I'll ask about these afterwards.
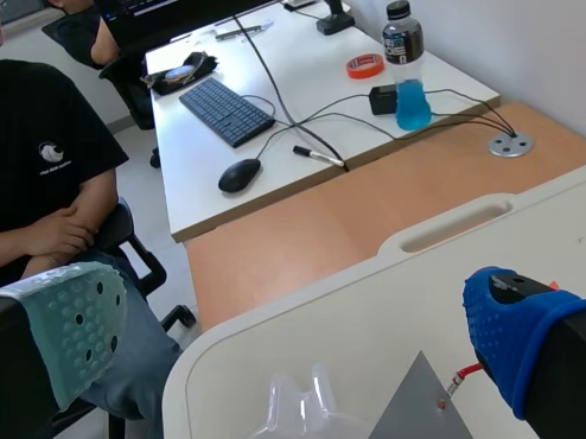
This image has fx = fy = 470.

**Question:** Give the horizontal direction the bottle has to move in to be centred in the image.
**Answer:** Left.

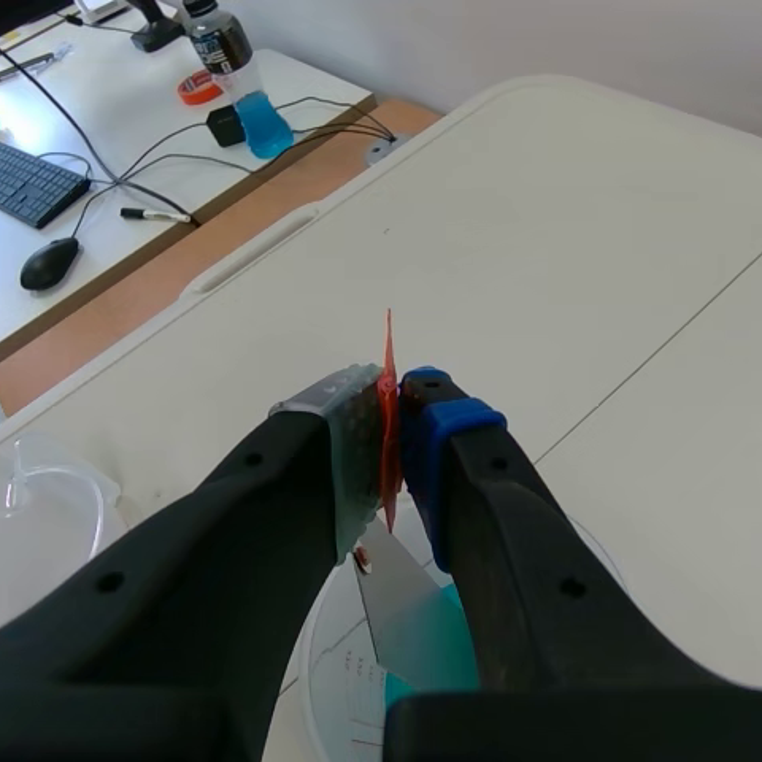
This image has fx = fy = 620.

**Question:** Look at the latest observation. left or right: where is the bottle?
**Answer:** Left.

